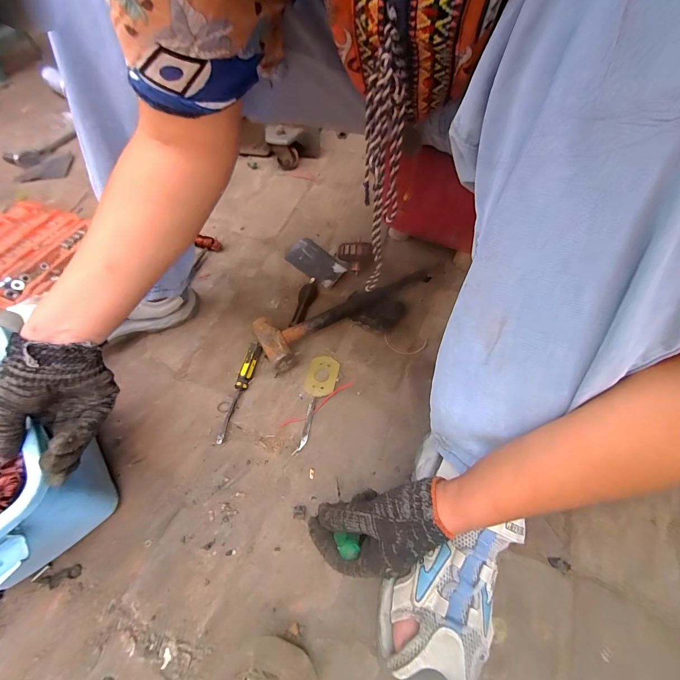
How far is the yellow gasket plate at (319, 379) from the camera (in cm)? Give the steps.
Edge pixels: (328, 356), (314, 397)
Real span across the view ~ 7.1 cm
Span in the image = sqrt((328 - 314)**2 + (397 - 356)**2) = 43 px
Focal length ~ 330 px
Distance from the camera = focal length * real span / span in the image = 330 * 7.1 / 43 = 54.5 cm
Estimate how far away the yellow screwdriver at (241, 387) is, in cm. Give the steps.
Edge pixels: (258, 343), (218, 444)
Real span across the view ~ 17.1 cm
Span in the image = sqrt((258 - 218)**2 + (444 - 343)**2) = 109 px
Distance from the camera = focal length * real span / span in the image = 330 * 17.1 / 109 = 51.8 cm
